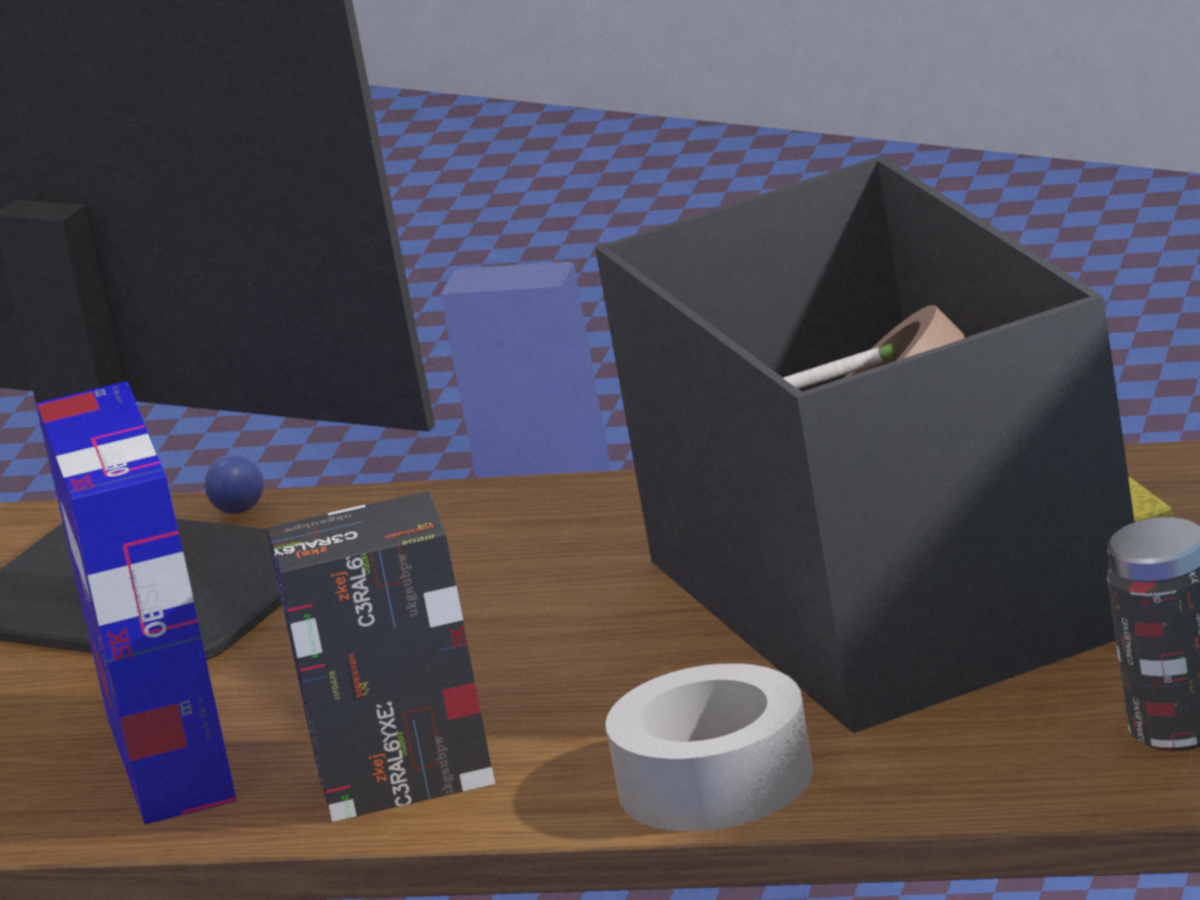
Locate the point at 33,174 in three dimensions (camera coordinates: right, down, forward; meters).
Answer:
(-0.358, -0.174, 3.508)

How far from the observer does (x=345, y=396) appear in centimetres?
345.2

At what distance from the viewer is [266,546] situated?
3.635m

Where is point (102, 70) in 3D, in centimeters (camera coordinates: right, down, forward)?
(-30.8, -23.5, 343.8)

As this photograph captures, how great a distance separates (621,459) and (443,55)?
1.197 metres

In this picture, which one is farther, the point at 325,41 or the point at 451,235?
the point at 451,235

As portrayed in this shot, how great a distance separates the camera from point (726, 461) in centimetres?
334.3

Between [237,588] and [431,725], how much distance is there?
344 millimetres

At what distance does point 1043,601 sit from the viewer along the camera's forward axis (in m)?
3.305

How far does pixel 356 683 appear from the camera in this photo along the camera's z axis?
3257 mm

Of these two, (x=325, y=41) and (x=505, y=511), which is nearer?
(x=325, y=41)

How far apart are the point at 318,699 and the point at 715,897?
173.9 centimetres

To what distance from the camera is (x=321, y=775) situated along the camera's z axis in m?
3.294

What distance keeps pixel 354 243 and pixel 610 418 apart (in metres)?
2.561

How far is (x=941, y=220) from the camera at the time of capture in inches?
135.25

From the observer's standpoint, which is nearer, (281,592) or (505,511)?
(281,592)

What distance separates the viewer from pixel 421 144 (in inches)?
267.22
